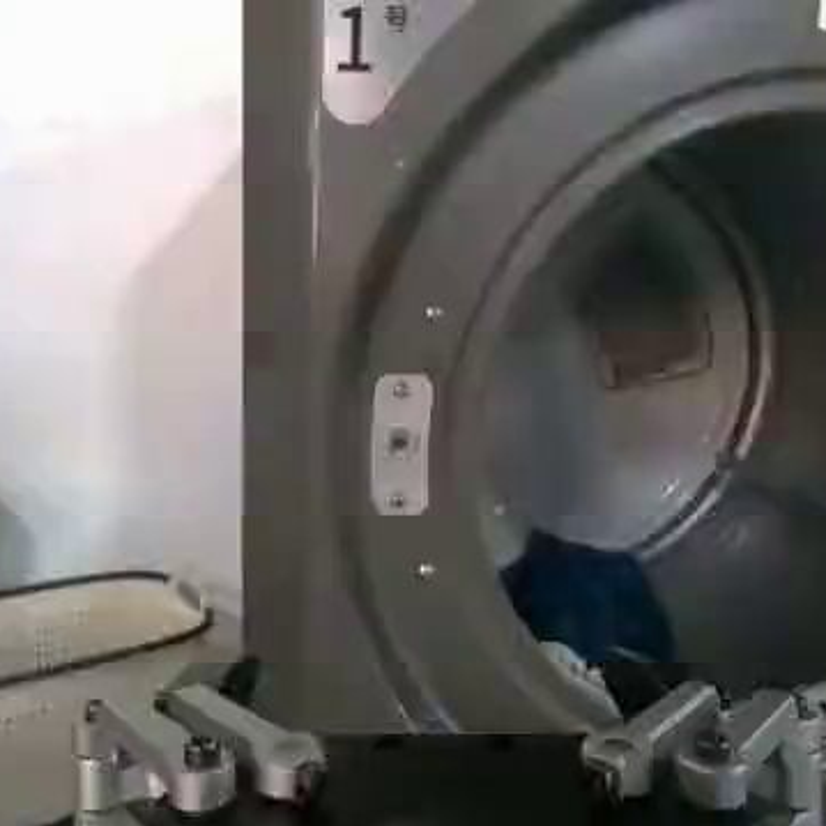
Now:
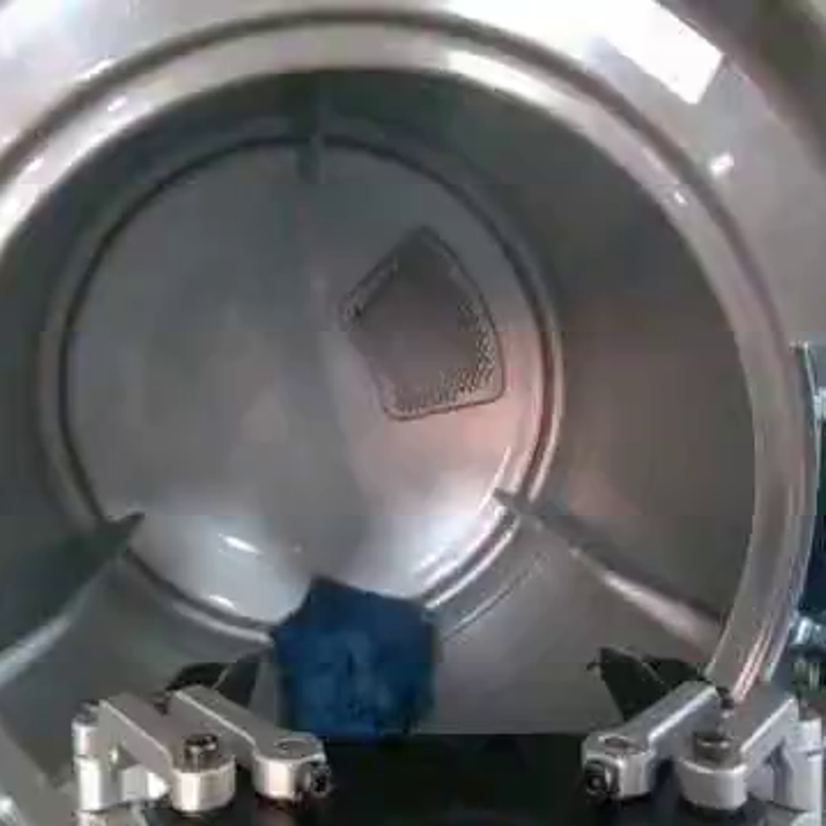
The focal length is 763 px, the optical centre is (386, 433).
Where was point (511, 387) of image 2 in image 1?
[717, 360]
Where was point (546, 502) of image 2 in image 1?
[759, 461]
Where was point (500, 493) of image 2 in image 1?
[709, 457]
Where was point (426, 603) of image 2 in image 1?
[642, 556]
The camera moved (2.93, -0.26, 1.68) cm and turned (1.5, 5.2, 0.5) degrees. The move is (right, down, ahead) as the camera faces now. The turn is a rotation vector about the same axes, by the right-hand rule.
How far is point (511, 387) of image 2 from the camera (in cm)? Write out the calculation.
In image 1: (717, 360)
Lens distortion: small
Corrected for the turn = (717, 360) rotated by (-1.5, -5.2, -0.5) degrees = (636, 380)
Parallax in x = 636 - 511 = 125 px
Pixels from centre = 636 - 386 = 250 px
Depth = (focal length * move right - pixels from centre * move ahead) / parallax = (763 * 2.93 - 250 * 1.68) / 125 = (2235.59 - 420) / 125 = 1815.59 / 125 = 14.5 cm
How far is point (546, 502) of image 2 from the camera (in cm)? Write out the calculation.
In image 1: (759, 461)
Lens distortion: small
Corrected for the turn = (759, 461) rotated by (-1.5, -5.2, -0.5) degrees = (677, 477)
Parallax in x = 677 - 546 = 131 px
Pixels from centre = 677 - 386 = 291 px
Depth = (focal length * move right - pixels from centre * move ahead) / parallax = (763 * 2.93 - 291 * 1.68) / 131 = (2235.59 - 488.88) / 131 = 1746.71 / 131 = 13.3 cm
